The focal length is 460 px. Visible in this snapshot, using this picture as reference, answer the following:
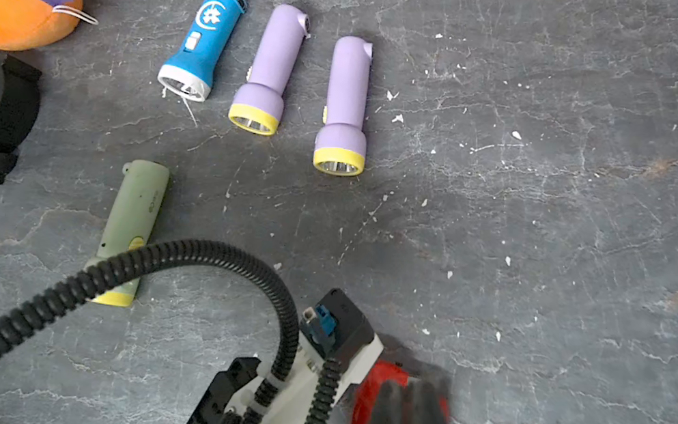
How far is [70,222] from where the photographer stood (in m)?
0.514

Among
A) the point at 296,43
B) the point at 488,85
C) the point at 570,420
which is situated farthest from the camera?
the point at 296,43

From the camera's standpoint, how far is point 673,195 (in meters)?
0.347

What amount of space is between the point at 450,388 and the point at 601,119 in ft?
0.820

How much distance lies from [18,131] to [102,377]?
0.263 m

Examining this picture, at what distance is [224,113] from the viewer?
1.595ft

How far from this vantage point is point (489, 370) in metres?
0.374

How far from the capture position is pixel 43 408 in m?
0.485

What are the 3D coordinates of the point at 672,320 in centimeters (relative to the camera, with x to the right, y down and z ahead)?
(26.0, 7.9, 33.7)

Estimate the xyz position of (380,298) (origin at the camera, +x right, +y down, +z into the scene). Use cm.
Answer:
(3.9, 6.7, 40.9)

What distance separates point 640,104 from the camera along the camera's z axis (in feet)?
1.192

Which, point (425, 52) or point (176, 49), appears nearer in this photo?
point (425, 52)

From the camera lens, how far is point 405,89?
1.415 feet

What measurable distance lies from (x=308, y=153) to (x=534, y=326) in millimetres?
248

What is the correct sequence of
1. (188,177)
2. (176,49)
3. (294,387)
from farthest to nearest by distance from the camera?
(176,49) → (188,177) → (294,387)

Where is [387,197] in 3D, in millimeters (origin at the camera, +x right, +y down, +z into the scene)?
(46, -14, 421)

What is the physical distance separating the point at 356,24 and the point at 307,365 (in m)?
0.318

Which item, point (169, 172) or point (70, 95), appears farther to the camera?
point (70, 95)

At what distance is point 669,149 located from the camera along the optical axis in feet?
1.154

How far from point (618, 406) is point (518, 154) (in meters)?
0.197

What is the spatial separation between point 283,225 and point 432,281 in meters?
0.147

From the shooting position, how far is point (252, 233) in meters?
0.455
